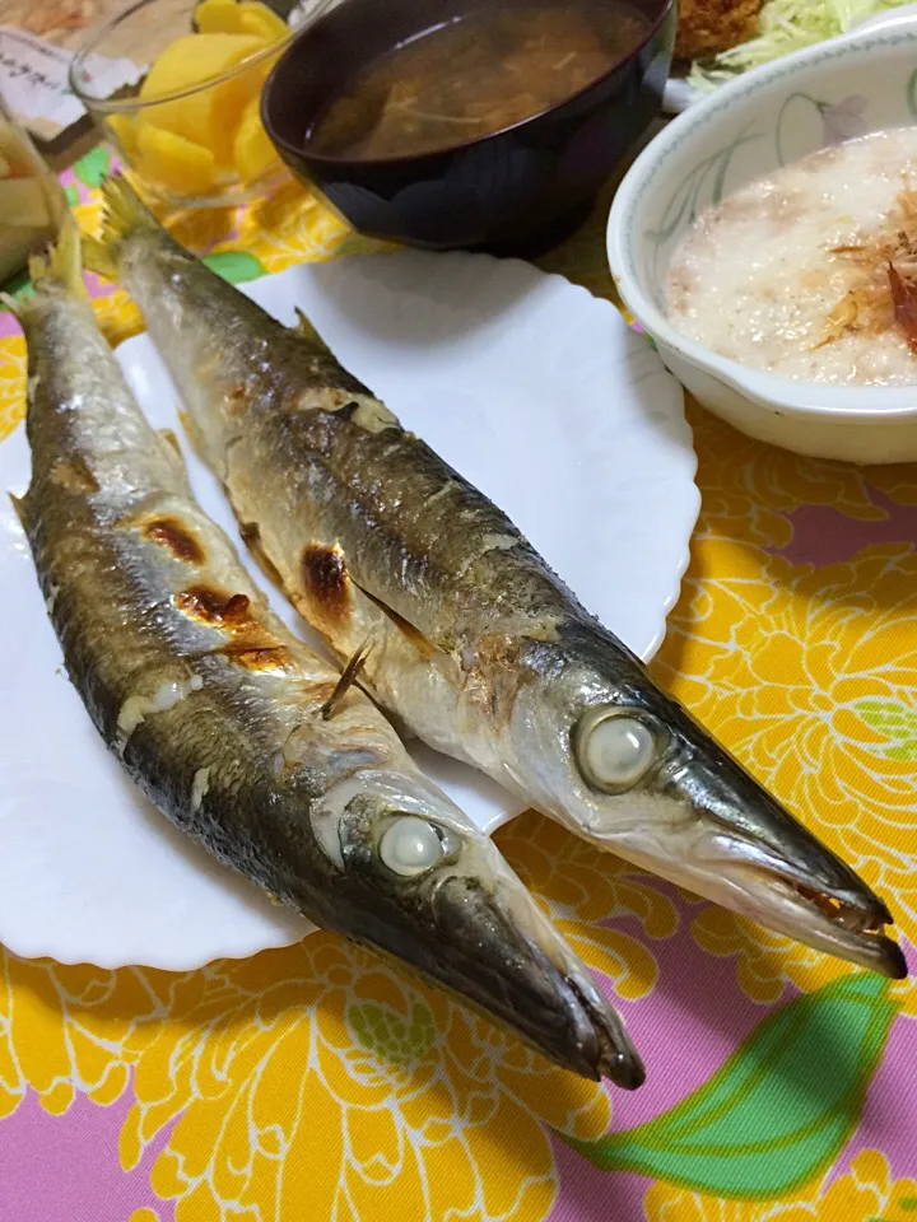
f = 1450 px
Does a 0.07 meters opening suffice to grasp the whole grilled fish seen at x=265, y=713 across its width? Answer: Yes
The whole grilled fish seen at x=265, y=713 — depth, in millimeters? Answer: 325 millimeters
